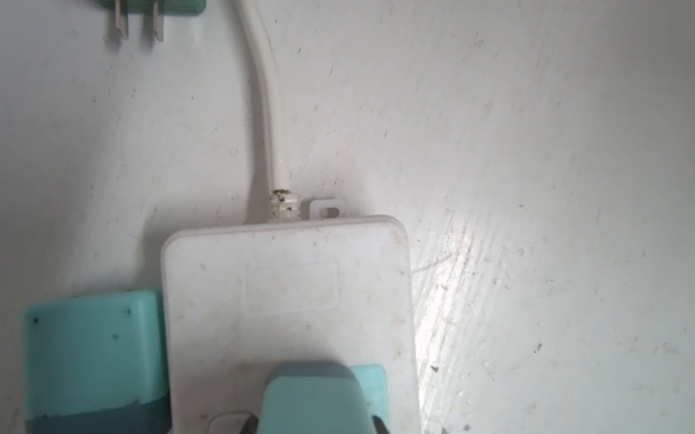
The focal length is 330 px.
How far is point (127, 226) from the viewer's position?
0.12 metres

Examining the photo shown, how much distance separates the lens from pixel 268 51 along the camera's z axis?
133 mm

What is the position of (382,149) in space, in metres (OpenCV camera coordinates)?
(0.013, -0.025, 0.140)

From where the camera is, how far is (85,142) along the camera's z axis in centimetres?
11.8

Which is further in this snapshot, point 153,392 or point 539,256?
point 539,256

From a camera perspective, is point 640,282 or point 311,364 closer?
point 311,364

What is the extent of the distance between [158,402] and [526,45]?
0.627 ft

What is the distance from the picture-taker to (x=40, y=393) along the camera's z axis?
3.43 inches

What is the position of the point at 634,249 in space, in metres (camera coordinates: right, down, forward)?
(0.124, 0.014, 0.161)

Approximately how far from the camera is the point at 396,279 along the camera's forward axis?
0.11 meters

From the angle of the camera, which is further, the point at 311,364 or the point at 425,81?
the point at 425,81

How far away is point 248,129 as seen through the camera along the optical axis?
0.426 ft

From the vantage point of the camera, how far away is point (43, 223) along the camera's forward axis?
0.371 feet

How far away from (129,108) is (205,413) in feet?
0.35

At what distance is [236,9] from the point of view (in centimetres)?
13.2

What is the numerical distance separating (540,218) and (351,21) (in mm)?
110

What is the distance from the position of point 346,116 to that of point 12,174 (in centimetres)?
12.7
